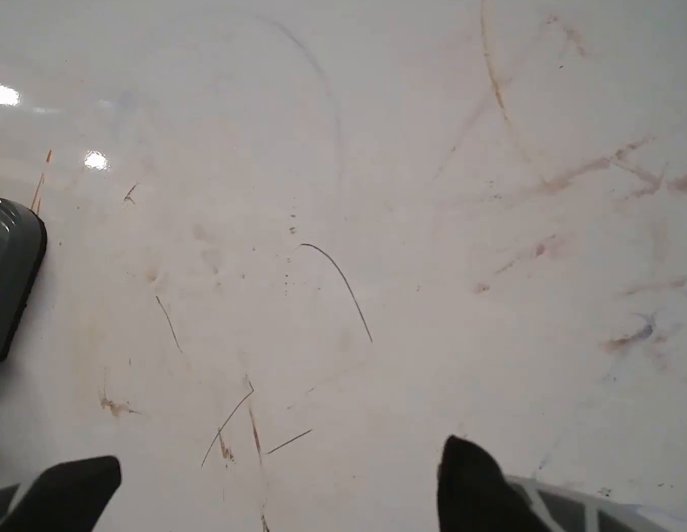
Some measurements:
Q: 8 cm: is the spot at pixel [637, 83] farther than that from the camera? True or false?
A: true
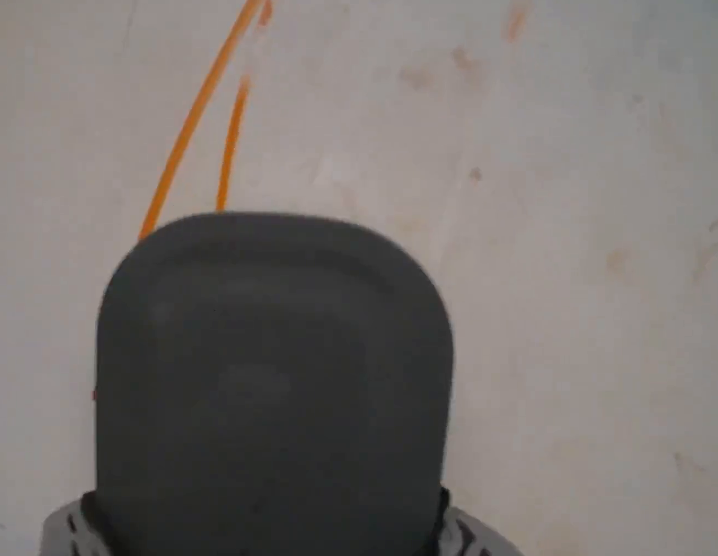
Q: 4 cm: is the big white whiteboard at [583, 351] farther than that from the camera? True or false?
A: true
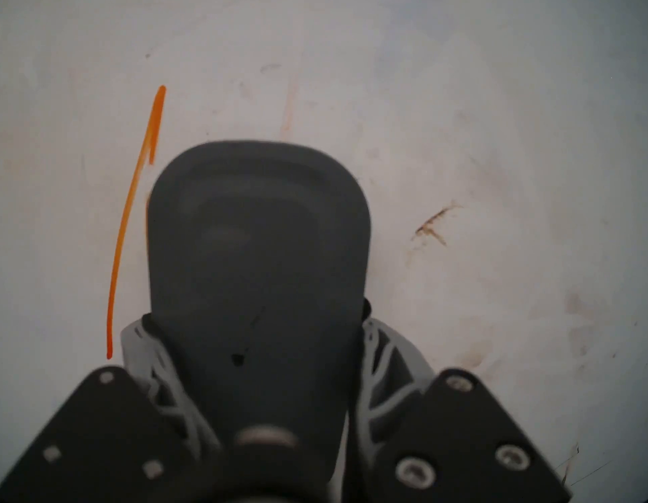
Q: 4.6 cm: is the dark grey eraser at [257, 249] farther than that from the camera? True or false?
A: true
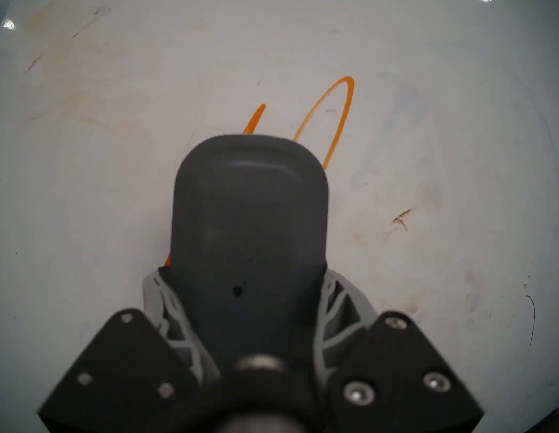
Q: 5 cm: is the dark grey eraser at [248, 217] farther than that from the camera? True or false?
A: true
